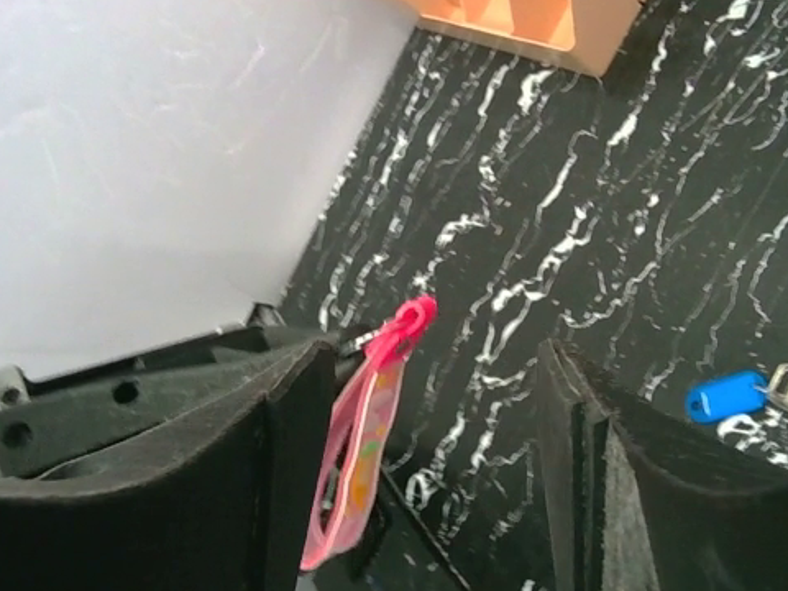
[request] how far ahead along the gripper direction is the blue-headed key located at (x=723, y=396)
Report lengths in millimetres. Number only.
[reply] 94
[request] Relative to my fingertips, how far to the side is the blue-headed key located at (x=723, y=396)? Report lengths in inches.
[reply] right 6.0
